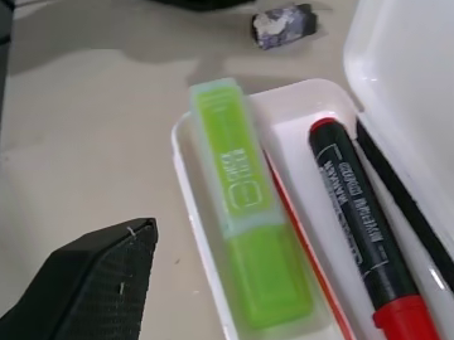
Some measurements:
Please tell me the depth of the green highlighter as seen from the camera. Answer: 18.9 centimeters from the camera.
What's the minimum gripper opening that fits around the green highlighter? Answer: Roughly 2.5 centimeters.
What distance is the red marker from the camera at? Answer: Approximately 17.2 centimeters.
